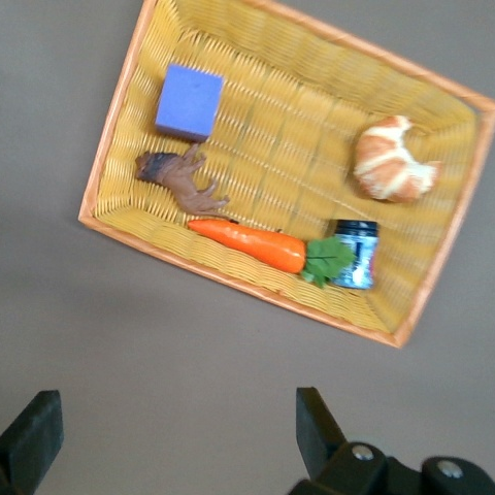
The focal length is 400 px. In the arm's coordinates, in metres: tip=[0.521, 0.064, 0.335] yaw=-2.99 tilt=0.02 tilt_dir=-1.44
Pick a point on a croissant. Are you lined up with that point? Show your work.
Croissant: pixel (388, 172)
Going straight down, the gripper lands at: (195, 271)
Gap right in the picture ≈ 0.217 m
Gap up in the picture ≈ 0.115 m
Picture right, in the arm's axes = (cos(yaw), sin(yaw)) = (cos(-2.99), sin(-2.99)) = (-0.989, -0.151)
Picture up, in the arm's axes = (-sin(yaw), cos(yaw)) = (0.151, -0.989)
Move = gap right × picture right + gap up × picture up = 0.217 × (-0.989, -0.151) + 0.115 × (0.151, -0.989) = (-0.197, -0.147) m
Goal = tip + move = (0.521, 0.064) + (-0.197, -0.147) = (0.324, -0.083) m
Length of the move = √((-0.197)² + (-0.147)²) = 0.246 m
Lined up (within 0.02 m)? 0.246 ≥ 0.02, so no
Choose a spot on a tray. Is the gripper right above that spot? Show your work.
Tray: pixel (308, 85)
Going straight down, the gripper lands at: (195, 271)
Gap right in the picture ≈ 0.139 m
Gap up in the picture ≈ 0.223 m
Picture right, in the arm's axes = (cos(yaw), sin(yaw)) = (cos(-2.99), sin(-2.99)) = (-0.989, -0.151)
Picture up, in the arm's axes = (-sin(yaw), cos(yaw)) = (0.151, -0.989)
Move = gap right × picture right + gap up × picture up = 0.139 × (-0.989, -0.151) + 0.223 × (0.151, -0.989) = (-0.104, -0.242) m
Goal = tip + move = (0.521, 0.064) + (-0.104, -0.242) = (0.417, -0.178) m
Length of the move = √((-0.104)² + (-0.242)²) = 0.263 m
Lined up (within 0.02 m)? 0.263 ≥ 0.02, so no
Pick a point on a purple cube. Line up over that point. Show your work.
Purple cube: pixel (191, 93)
Going straight down, the gripper lands at: (195, 271)
Gap right in the picture ≈ 0.001 m
Gap up in the picture ≈ 0.196 m
Picture right, in the arm's axes = (cos(yaw), sin(yaw)) = (cos(-2.99), sin(-2.99)) = (-0.989, -0.151)
Picture up, in the arm's axes = (-sin(yaw), cos(yaw)) = (0.151, -0.989)
Move = gap right × picture right + gap up × picture up = 0.001 × (-0.989, -0.151) + 0.196 × (0.151, -0.989) = (0.029, -0.194) m
Goal = tip + move = (0.521, 0.064) + (0.029, -0.194) = (0.550, -0.130) m
Length of the move = √(0.029² + (-0.194)²) = 0.196 m
Already lined up (within 0.02 m)? 0.196 ≥ 0.02, so no
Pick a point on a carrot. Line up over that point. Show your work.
Carrot: pixel (278, 250)
Going straight down, the gripper lands at: (195, 271)
Gap right in the picture ≈ 0.097 m
Gap up in the picture ≈ 0.029 m
Picture right, in the arm's axes = (cos(yaw), sin(yaw)) = (cos(-2.99), sin(-2.99)) = (-0.989, -0.151)
Picture up, in the arm's axes = (-sin(yaw), cos(yaw)) = (0.151, -0.989)
Move = gap right × picture right + gap up × picture up = 0.097 × (-0.989, -0.151) + 0.029 × (0.151, -0.989) = (-0.092, -0.043) m
Goal = tip + move = (0.521, 0.064) + (-0.092, -0.043) = (0.429, 0.021) m
Length of the move = √((-0.092)² + (-0.043)²) = 0.102 m
Already lined up (within 0.02 m)? 0.102 ≥ 0.02, so no
